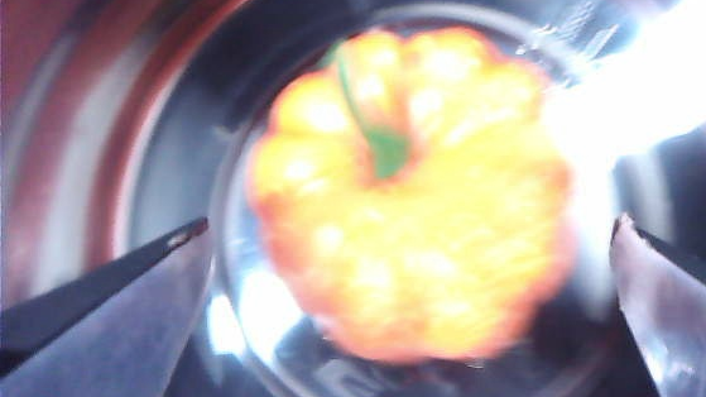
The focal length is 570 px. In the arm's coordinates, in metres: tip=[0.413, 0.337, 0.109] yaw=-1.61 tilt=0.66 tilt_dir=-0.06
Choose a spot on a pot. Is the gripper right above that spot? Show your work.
Pot: at (114, 73)
Going straight down, the gripper lands at: (413, 233)
Offset right in the image ~ -0.087 m
Offset up in the image ~ 0.046 m
Image right, in the arm's axes = (cos(yaw), sin(yaw)) = (cos(-1.61), sin(-1.61)) = (-0.039, -0.999)
Image up, in the arm's axes = (-sin(yaw), cos(yaw)) = (0.999, -0.039)
Move = offset right * image right + offset up * image up = -0.087 * (-0.039, -0.999) + 0.046 * (0.999, -0.039) = (0.049, 0.085) m
New position = tip + move = (0.413, 0.337) + (0.049, 0.085) = (0.462, 0.422) m
Length of the move = sqrt(0.049**2 + 0.085**2) = 0.098 m
Lined up (within 0.02 m)? 0.098 >= 0.02, so no
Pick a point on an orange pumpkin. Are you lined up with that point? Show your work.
Orange pumpkin: at (411, 194)
Going straight down, the gripper lands at: (413, 233)
Offset right in the image ~ -0.001 m
Offset up in the image ~ 0.007 m
Image right, in the arm's axes = (cos(yaw), sin(yaw)) = (cos(-1.61), sin(-1.61)) = (-0.039, -0.999)
Image up, in the arm's axes = (-sin(yaw), cos(yaw)) = (0.999, -0.039)
Move = offset right * image right + offset up * image up = -0.001 * (-0.039, -0.999) + 0.007 * (0.999, -0.039) = (0.007, 0.001) m
New position = tip + move = (0.413, 0.337) + (0.007, 0.001) = (0.420, 0.338) m
Length of the move = sqrt(0.007**2 + 0.001**2) = 0.007 m
Lined up (within 0.02 m)? 0.007 < 0.02, so yes
